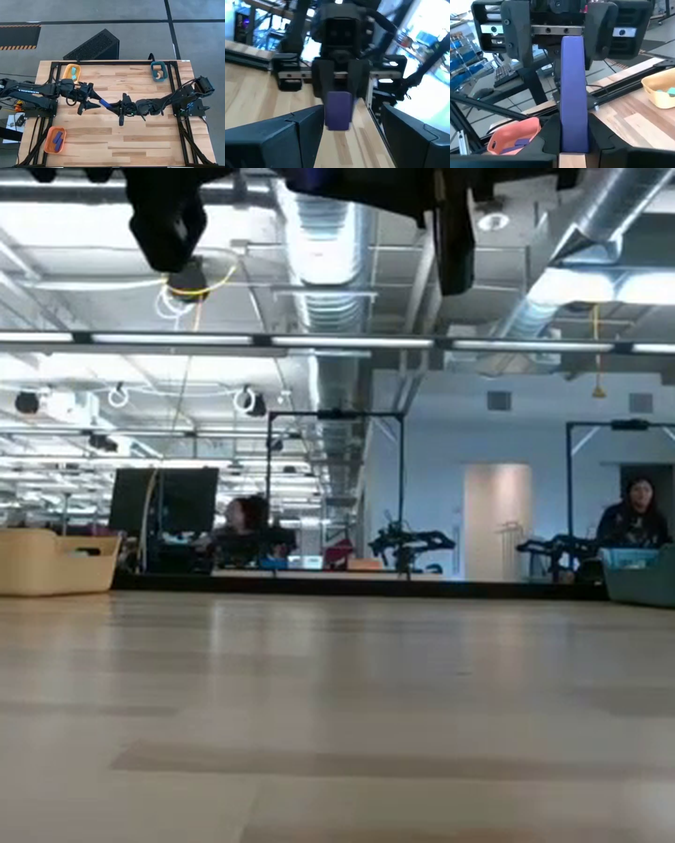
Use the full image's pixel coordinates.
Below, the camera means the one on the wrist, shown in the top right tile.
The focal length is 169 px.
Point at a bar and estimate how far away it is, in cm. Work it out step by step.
Position in the image: (571, 88)
Endpoints: (560, 94), (586, 94)
Size in the image = 586 - 560 = 26 px
True size ≈ 1.5 cm
Depth = focal length · true size / size in the image = 169 · 1.5 / 26 = 9.8 cm
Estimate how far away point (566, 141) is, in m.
0.088
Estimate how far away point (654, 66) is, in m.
0.614
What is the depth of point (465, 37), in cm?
395.3
